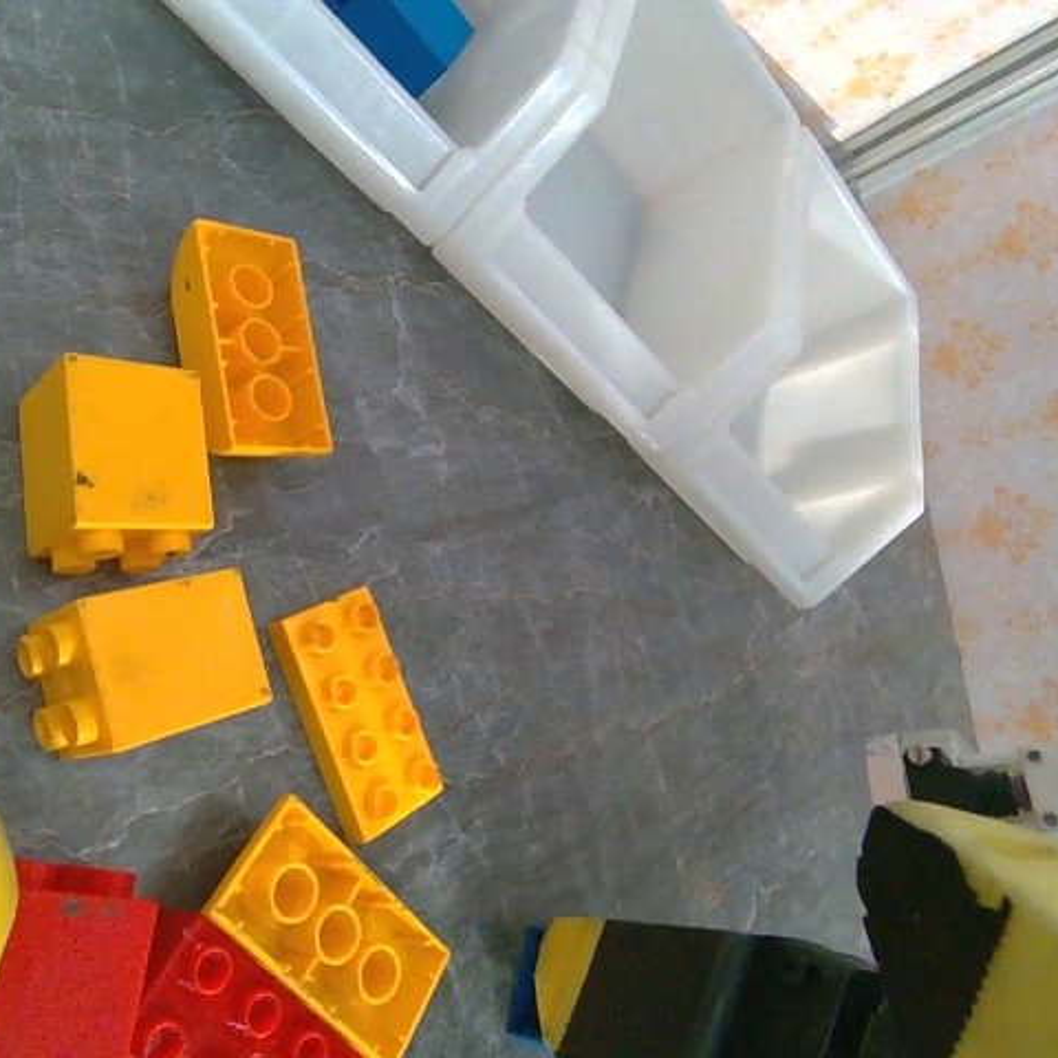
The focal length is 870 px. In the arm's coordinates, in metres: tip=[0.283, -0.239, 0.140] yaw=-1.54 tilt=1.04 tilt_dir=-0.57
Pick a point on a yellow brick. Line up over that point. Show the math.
Yellow brick: at (137, 666)
Spot straight below the gripper: (62, 848)
Offset right in the image ≈ 0.008 m
Offset up in the image ≈ 0.035 m
Image right, in the arm's axes = (cos(yaw), sin(yaw)) = (cos(-1.54), sin(-1.54)) = (0.031, -1.000)
Image up, in the arm's axes = (-sin(yaw), cos(yaw)) = (1.000, 0.031)
Move = offset right × image right + offset up × image up = 0.008 × (0.031, -1.000) + 0.035 × (1.000, 0.031) = (0.035, -0.007) m
Goal = tip + move = (0.283, -0.239) + (0.035, -0.007) = (0.318, -0.246) m
Distance to move = √(0.035² + (-0.007)²) = 0.036 m
Lined up to begin with (within 0.02 m)? 0.036 ≥ 0.02, so no
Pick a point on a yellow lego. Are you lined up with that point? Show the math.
Yellow lego: at (236, 281)
Spot straight below the gripper: (62, 848)
Offset right in the image ≈ 0.031 m
Offset up in the image ≈ 0.145 m
Image right, in the arm's axes = (cos(yaw), sin(yaw)) = (cos(-1.54), sin(-1.54)) = (0.031, -1.000)
Image up, in the arm's axes = (-sin(yaw), cos(yaw)) = (1.000, 0.031)
Move = offset right × image right + offset up × image up = 0.031 × (0.031, -1.000) + 0.145 × (1.000, 0.031) = (0.146, -0.027) m
Goal = tip + move = (0.283, -0.239) + (0.146, -0.027) = (0.429, -0.266) m
Distance to move = √(0.146² + (-0.027)²) = 0.148 m
Lined up (within 0.02 m)? 0.148 ≥ 0.02, so no
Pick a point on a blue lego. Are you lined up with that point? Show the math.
Blue lego: at (417, 38)
Spot straight below the gripper: (62, 848)
Offset right in the image ≈ 0.083 m
Offset up in the image ≈ 0.259 m
Image right, in the arm's axes = (cos(yaw), sin(yaw)) = (cos(-1.54), sin(-1.54)) = (0.031, -1.000)
Image up, in the arm's axes = (-sin(yaw), cos(yaw)) = (1.000, 0.031)
Move = offset right × image right + offset up × image up = 0.083 × (0.031, -1.000) + 0.259 × (1.000, 0.031) = (0.262, -0.075) m
Goal = tip + move = (0.283, -0.239) + (0.262, -0.075) = (0.545, -0.314) m
Distance to move = √(0.262² + (-0.075)²) = 0.273 m
Lined up (within 0.02 m)? 0.273 ≥ 0.02, so no
